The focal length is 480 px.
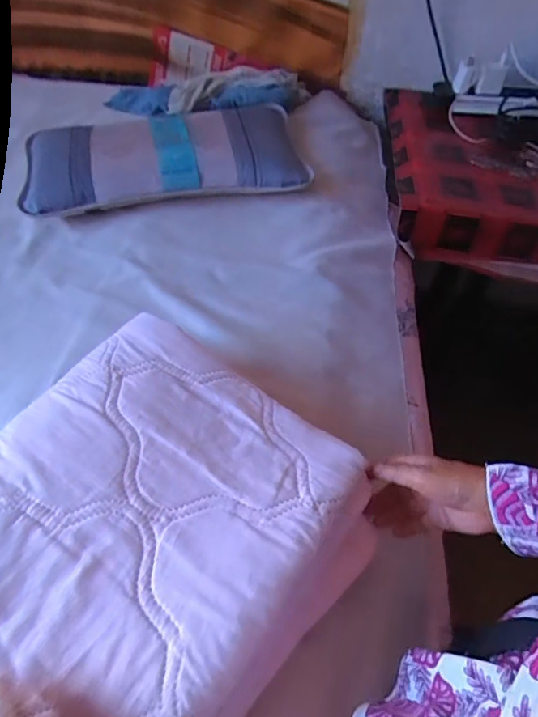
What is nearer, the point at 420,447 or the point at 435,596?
the point at 435,596

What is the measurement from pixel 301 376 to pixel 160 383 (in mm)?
216

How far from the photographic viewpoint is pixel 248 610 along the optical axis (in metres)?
0.348

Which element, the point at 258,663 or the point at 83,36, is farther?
the point at 83,36

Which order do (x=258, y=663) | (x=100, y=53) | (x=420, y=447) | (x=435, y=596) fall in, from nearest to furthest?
(x=258, y=663) < (x=435, y=596) < (x=420, y=447) < (x=100, y=53)

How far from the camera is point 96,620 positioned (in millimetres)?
349

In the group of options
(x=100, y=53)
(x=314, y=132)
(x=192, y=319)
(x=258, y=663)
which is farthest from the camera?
(x=100, y=53)

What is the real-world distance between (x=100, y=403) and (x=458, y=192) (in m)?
0.651

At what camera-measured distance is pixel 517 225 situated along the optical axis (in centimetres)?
74.9

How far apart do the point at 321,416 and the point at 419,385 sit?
147 mm

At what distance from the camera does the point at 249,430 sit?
1.501 feet

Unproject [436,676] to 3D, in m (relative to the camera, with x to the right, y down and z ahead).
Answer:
(0.119, 0.227, 0.343)

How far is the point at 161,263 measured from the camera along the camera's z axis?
72.0 centimetres

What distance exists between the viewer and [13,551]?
369 millimetres

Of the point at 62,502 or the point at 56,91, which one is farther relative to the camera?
the point at 56,91

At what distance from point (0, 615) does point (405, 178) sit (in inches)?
29.31

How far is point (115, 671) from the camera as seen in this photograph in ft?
1.085

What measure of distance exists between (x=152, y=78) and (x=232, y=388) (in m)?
0.884

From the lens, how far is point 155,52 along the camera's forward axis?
1.028 m

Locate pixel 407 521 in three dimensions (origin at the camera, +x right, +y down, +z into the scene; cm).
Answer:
(13.8, 16.2, 47.8)

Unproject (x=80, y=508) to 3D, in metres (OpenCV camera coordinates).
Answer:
(-0.153, 0.122, 0.391)

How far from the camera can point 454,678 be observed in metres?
0.331

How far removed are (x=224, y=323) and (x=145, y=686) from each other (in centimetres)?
43.6
